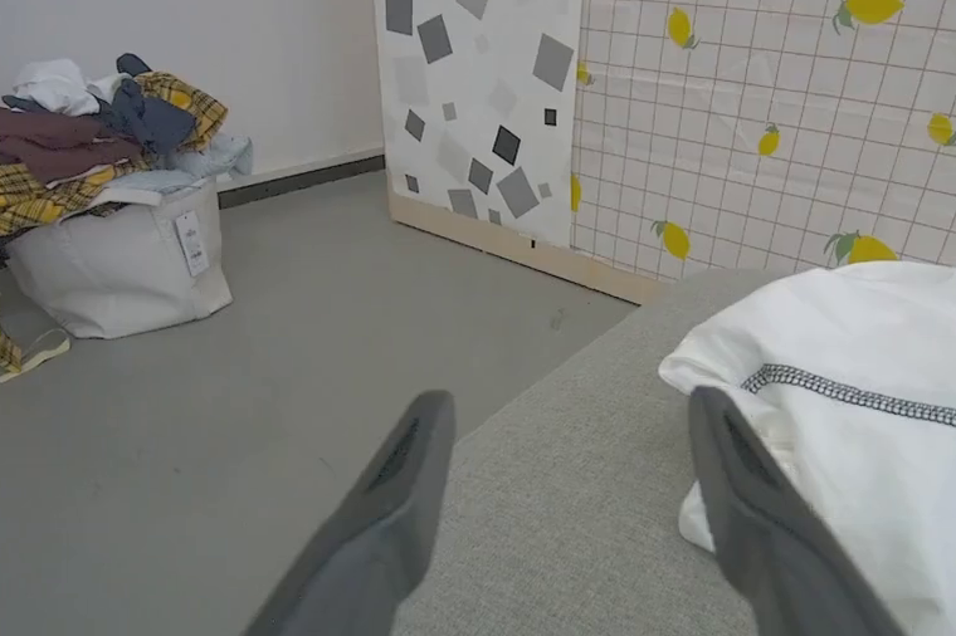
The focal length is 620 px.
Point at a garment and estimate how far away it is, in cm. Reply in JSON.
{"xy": [54, 143], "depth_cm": 97.2}
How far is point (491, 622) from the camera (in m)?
0.26
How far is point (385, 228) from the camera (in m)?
1.70
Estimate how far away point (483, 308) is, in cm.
130.9
